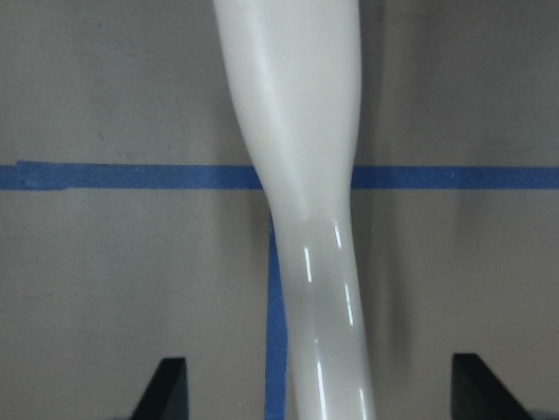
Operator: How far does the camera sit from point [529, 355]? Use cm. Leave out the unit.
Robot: 24.2
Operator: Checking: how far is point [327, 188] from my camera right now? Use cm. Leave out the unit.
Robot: 13.7
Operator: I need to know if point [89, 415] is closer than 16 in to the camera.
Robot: yes
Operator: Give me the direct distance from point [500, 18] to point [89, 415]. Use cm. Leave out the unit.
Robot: 24.5
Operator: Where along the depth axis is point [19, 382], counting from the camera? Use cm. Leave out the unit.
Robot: 22.1
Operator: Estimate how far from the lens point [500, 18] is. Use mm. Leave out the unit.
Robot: 183
